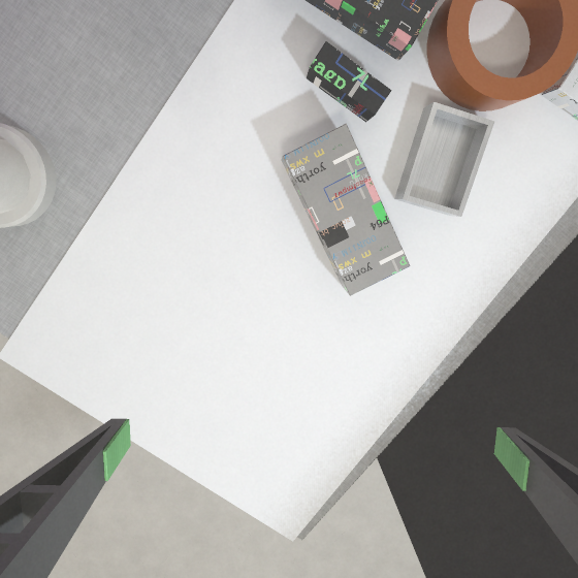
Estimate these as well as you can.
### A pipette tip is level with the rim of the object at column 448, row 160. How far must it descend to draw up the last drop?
0.9 inches.

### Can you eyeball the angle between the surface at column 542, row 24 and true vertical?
0°.

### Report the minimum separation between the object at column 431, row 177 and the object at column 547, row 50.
0.4 inches.

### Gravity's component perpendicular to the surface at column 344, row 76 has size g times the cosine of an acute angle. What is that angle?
0°.

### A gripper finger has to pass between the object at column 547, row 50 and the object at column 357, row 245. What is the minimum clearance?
3.8 inches.

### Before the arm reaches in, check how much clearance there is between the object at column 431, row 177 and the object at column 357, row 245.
0.8 inches.

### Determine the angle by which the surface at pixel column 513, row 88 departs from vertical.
90°.

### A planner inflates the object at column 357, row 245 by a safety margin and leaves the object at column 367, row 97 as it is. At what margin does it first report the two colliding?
0.8 inches.

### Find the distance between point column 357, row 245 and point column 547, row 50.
8.8 inches.

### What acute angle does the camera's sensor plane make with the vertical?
79°.

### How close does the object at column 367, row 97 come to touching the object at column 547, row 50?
2.0 inches.

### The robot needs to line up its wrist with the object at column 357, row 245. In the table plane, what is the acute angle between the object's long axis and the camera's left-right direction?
64°.

